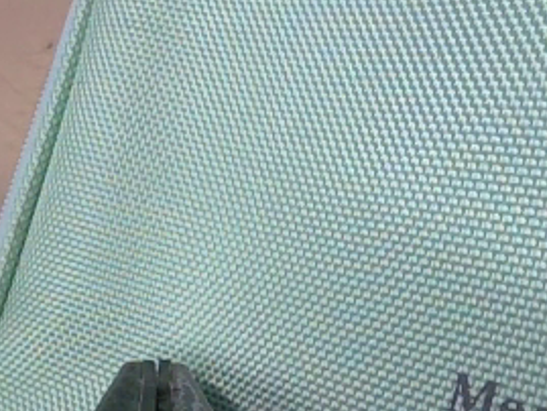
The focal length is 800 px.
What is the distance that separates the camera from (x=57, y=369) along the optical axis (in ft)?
0.467

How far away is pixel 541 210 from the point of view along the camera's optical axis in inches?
4.49

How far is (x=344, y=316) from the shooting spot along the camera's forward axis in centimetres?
12.3

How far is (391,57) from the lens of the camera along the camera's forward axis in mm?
130

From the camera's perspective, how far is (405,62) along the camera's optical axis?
5.06 inches

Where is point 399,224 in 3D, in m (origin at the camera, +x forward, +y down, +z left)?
(0.122, 0.003, -0.018)

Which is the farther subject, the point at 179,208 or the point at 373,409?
the point at 179,208

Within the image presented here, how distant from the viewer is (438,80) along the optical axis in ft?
0.412

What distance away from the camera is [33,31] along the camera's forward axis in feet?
1.081

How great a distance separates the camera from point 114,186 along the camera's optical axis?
0.149m

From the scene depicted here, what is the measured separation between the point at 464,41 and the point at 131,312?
0.070 metres

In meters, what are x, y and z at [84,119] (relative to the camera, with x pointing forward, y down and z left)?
(0.157, -0.017, 0.037)

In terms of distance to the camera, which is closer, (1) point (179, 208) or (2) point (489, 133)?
(2) point (489, 133)

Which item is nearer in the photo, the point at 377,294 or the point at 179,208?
the point at 377,294

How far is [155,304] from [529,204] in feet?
0.206

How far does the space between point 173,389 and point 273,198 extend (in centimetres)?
3.5

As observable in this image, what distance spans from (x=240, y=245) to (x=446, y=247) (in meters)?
0.034

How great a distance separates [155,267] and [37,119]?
0.046 meters

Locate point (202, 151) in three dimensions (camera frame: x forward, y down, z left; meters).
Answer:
(0.142, -0.009, 0.013)

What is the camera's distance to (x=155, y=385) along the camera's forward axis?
12.5 centimetres

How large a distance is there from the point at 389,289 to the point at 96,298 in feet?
0.181
